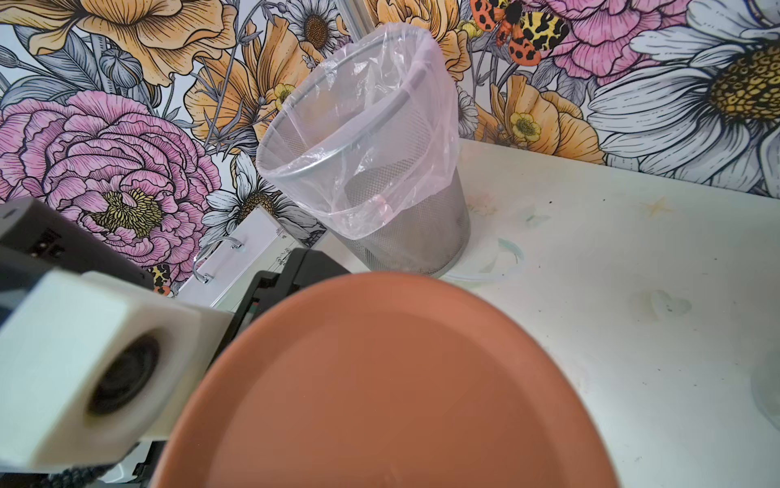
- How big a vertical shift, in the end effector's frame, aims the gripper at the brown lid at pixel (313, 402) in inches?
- Up by 1.3 in
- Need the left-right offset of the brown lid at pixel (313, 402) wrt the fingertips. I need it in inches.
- Left by 0.6 in
